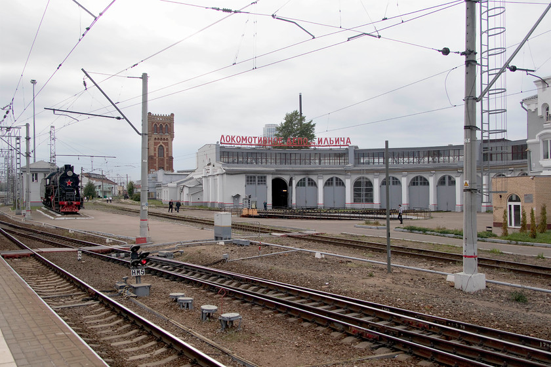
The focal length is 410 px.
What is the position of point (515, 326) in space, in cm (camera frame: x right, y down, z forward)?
(471, 280, 813)

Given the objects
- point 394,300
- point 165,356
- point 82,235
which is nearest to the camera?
point 165,356

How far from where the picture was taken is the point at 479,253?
18.3m

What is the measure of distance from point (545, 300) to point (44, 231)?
100 ft

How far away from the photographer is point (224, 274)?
1286 cm

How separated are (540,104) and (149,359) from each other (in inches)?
1426

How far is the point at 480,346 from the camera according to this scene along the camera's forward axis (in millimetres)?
6918

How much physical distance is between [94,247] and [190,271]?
8.25 metres

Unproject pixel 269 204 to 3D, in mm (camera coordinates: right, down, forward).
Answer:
(-844, 2800, 56062)

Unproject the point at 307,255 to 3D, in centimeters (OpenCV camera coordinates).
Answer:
(139, 308, 1773)

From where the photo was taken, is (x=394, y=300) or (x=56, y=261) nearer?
(x=394, y=300)

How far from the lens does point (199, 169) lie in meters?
69.2

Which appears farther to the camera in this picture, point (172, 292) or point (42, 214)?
point (42, 214)

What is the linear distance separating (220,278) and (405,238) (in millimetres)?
15065

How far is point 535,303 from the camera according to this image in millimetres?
10008

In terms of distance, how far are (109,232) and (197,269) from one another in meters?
15.6

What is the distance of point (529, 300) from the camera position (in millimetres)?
10258

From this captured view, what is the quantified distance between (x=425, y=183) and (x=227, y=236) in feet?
128

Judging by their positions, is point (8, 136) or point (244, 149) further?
point (244, 149)

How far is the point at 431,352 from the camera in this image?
6.51 metres

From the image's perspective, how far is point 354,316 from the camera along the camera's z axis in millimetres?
8531

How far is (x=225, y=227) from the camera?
21859mm

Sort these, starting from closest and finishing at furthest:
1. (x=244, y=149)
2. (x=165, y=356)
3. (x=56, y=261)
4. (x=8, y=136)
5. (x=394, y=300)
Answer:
(x=165, y=356) < (x=394, y=300) < (x=56, y=261) < (x=8, y=136) < (x=244, y=149)
